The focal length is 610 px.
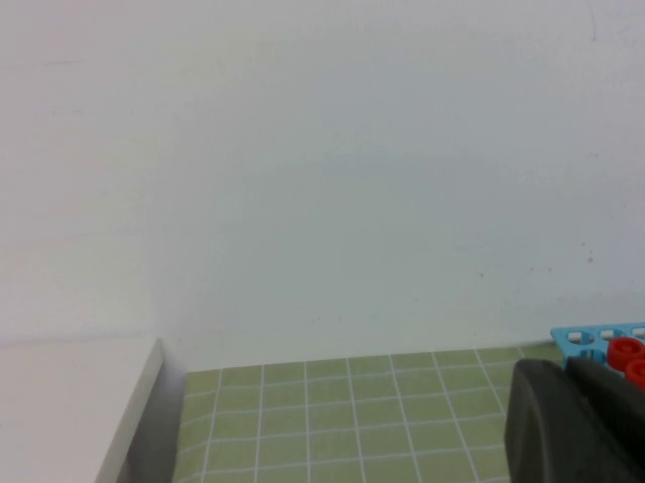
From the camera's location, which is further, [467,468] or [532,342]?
[532,342]

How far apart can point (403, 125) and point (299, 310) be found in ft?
0.799

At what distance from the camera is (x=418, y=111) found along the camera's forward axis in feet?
2.039

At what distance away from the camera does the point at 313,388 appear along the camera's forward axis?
699 millimetres

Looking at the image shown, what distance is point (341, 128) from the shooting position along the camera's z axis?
625 millimetres

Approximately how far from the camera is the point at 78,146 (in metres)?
0.622

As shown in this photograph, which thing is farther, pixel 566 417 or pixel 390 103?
pixel 390 103

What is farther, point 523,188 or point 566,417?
point 523,188

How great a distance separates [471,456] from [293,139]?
0.356 metres

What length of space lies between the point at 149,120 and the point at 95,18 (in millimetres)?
102

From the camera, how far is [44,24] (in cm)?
57.3

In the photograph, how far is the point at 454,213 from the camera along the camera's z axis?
67.1cm

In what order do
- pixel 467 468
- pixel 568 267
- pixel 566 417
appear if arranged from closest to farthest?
pixel 566 417 → pixel 467 468 → pixel 568 267

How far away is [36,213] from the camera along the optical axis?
0.650 m

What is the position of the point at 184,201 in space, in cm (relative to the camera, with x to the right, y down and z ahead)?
(-14.8, -5.0, 65.2)

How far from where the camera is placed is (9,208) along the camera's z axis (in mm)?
646

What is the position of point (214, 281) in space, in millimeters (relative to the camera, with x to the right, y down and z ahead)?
(-125, 37, 693)

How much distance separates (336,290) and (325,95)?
223mm

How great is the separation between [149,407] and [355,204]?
36.3cm

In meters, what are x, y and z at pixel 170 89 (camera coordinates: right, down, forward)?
(-0.150, -0.156, 0.602)

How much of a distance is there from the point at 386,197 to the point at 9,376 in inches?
17.52

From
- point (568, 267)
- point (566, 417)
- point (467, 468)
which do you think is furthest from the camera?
point (568, 267)

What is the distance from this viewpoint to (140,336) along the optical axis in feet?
2.358
